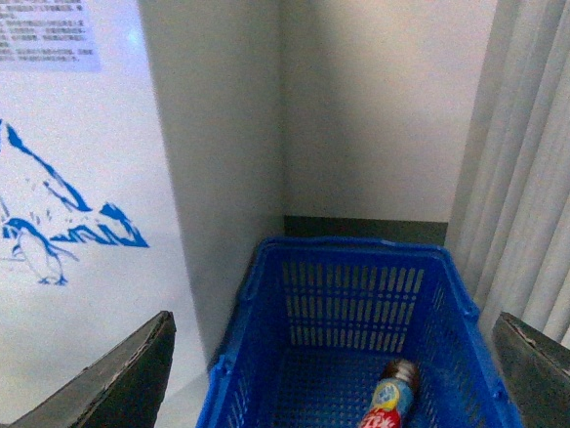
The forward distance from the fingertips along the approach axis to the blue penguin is 23.8 cm.
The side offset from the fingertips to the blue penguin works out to 25.7 cm to the left.
